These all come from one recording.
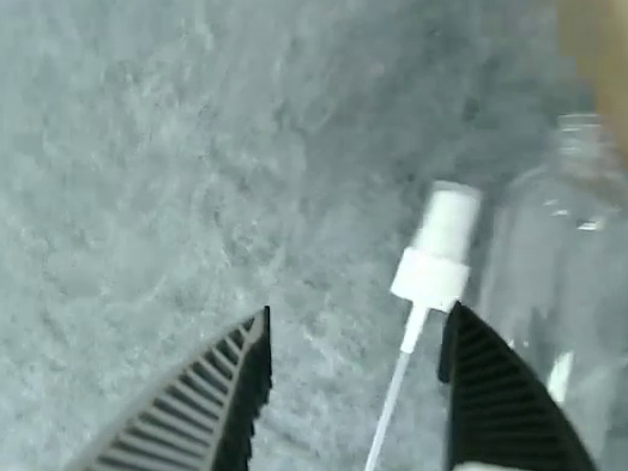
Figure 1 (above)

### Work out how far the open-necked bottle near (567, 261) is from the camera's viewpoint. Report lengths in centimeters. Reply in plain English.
I'd estimate 17.8 centimetres.

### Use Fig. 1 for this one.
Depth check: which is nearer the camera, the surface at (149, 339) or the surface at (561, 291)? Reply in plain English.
The surface at (561, 291) is nearer.

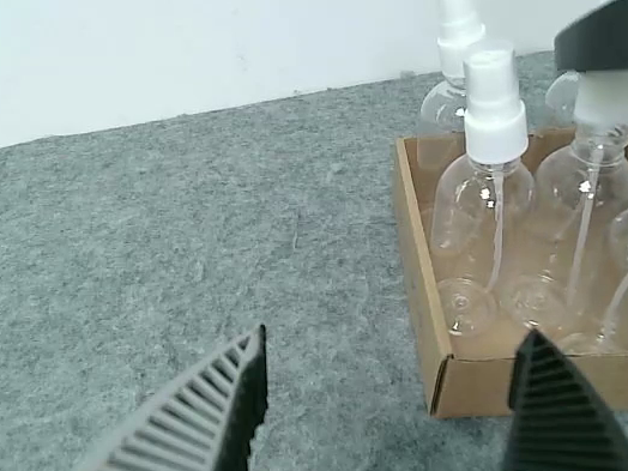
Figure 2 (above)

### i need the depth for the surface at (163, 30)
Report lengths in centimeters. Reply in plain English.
The camera is 51.8 centimetres from the surface at (163, 30).

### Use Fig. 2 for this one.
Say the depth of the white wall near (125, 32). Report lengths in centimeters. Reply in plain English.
The depth is 51.3 centimetres.

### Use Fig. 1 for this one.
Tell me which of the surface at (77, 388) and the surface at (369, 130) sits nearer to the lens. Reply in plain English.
It's the surface at (369, 130).

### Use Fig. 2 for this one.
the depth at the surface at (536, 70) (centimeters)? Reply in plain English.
About 54.4 centimetres from the camera.

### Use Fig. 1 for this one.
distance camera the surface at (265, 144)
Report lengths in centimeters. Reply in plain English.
Maybe 20.1 centimetres.

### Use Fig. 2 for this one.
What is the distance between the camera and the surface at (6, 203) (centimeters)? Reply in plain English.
The camera is 46.3 centimetres from the surface at (6, 203).

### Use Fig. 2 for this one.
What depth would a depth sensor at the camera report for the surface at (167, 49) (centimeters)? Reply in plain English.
I'd estimate 53.0 centimetres.

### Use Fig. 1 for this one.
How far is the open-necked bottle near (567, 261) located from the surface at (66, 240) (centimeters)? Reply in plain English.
~19.0 centimetres

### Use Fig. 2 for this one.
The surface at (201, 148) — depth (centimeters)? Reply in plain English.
I'd estimate 49.5 centimetres.

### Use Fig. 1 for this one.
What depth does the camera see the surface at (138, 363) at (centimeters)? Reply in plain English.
About 21.8 centimetres from the camera.

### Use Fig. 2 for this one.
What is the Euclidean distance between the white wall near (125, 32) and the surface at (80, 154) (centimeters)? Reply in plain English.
They're about 12.0 centimetres apart.

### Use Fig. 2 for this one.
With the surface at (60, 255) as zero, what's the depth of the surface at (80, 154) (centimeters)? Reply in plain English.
Approximately 9.5 centimetres.

